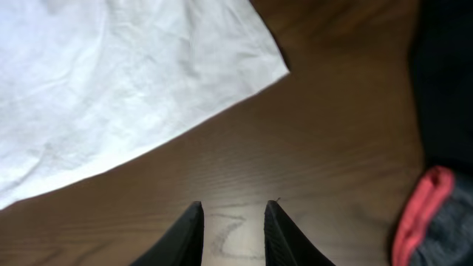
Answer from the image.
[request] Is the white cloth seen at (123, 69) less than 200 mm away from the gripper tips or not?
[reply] No
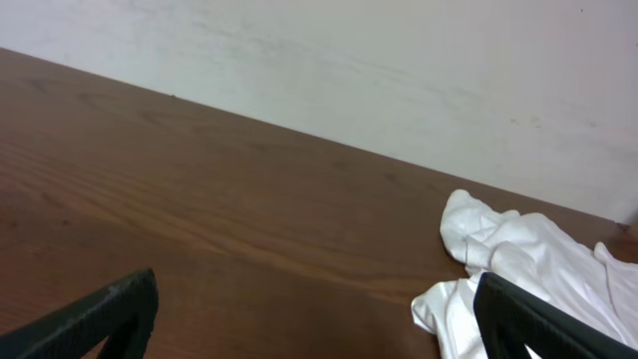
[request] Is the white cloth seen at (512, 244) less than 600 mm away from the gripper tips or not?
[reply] Yes
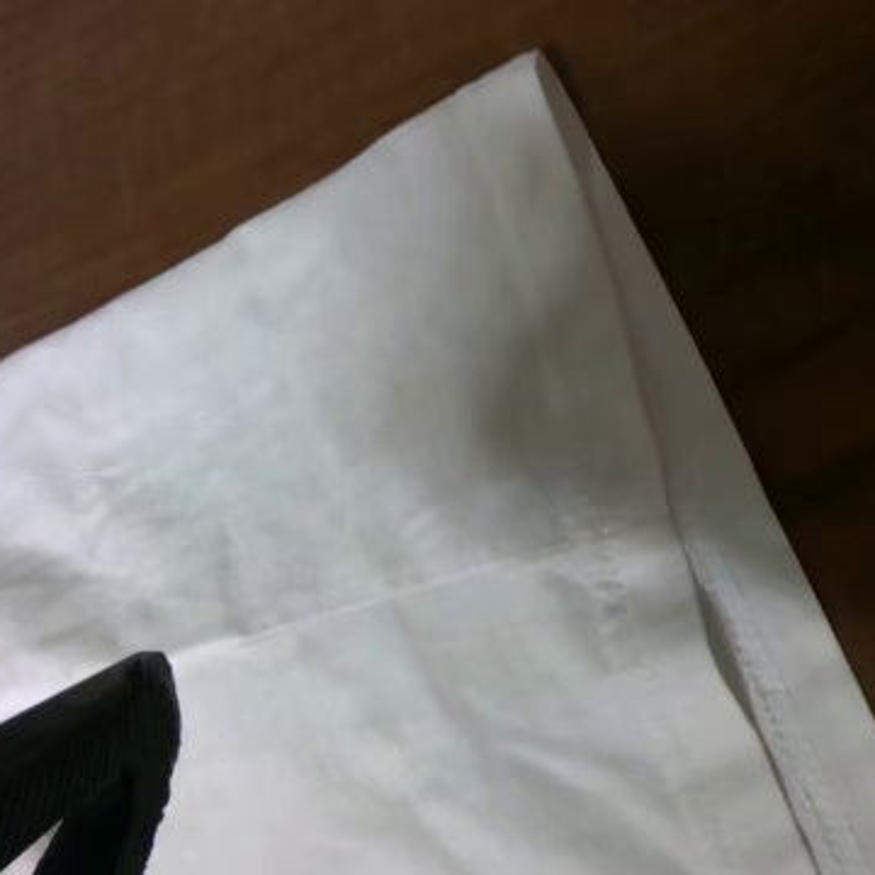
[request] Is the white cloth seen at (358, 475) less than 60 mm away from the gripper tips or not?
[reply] No
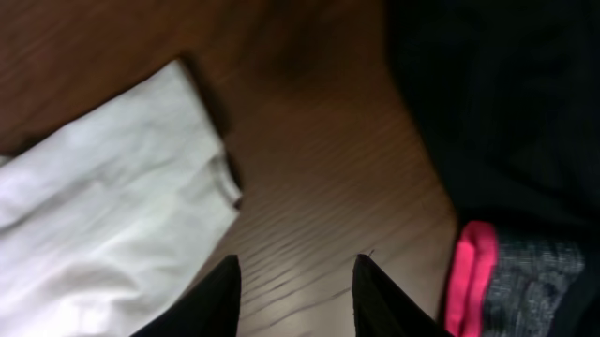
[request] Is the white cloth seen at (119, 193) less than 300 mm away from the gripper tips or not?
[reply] Yes
